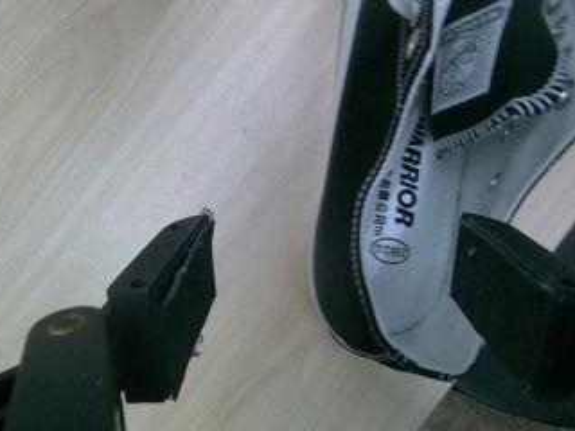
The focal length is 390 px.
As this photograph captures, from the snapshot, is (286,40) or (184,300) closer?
(184,300)

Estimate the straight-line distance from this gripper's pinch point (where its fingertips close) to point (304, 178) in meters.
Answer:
0.088

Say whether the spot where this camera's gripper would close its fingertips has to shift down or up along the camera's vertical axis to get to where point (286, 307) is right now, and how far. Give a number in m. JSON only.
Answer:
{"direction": "down", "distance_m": 0.039}

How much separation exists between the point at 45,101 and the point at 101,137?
1.31 inches

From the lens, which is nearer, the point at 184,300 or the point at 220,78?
the point at 184,300

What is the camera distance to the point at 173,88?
7.80 inches

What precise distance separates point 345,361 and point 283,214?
0.266 ft

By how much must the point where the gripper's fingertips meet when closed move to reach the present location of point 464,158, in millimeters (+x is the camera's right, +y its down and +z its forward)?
(60, -31, 43)

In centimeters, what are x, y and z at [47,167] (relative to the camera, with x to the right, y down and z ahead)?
(-11.9, -2.4, 19.6)

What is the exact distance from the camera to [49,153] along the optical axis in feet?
0.644

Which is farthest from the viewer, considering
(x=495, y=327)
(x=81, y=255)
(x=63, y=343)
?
(x=81, y=255)

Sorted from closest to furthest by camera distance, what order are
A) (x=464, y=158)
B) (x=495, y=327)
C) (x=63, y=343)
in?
1. (x=63, y=343)
2. (x=495, y=327)
3. (x=464, y=158)

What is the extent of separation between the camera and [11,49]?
198 millimetres

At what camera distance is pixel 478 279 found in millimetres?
89

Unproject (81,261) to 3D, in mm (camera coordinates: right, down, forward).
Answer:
(-102, 23, 195)

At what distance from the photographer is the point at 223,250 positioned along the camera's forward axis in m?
0.196

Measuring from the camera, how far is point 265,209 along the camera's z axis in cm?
19.6

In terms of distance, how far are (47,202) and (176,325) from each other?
15.6 cm

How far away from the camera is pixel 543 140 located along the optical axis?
4.86 inches

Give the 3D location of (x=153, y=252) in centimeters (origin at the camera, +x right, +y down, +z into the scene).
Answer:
(-2.8, 0.8, 8.2)

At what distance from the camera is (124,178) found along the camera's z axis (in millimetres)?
196

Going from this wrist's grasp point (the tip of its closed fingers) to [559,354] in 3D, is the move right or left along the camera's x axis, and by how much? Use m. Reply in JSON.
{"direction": "right", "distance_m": 0.036}

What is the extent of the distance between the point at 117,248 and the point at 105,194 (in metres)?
0.028

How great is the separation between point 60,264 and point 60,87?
89 mm

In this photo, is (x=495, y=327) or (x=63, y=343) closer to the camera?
(x=63, y=343)

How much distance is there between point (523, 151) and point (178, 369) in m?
0.127

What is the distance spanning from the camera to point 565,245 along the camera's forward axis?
0.987 ft
